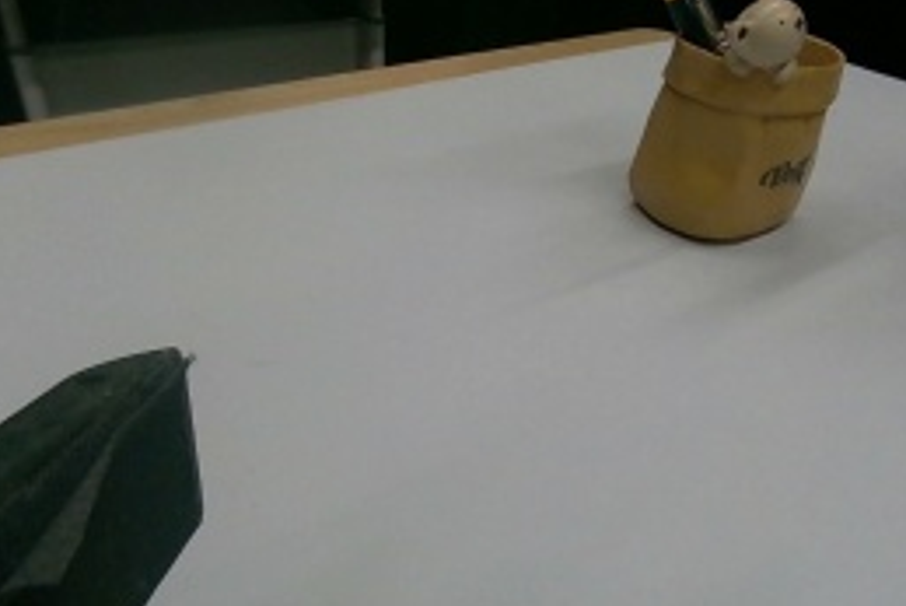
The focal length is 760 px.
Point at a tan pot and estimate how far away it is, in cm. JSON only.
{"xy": [725, 152], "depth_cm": 31.8}
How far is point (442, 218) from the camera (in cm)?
34.4
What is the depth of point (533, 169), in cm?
39.9
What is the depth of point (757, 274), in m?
0.32
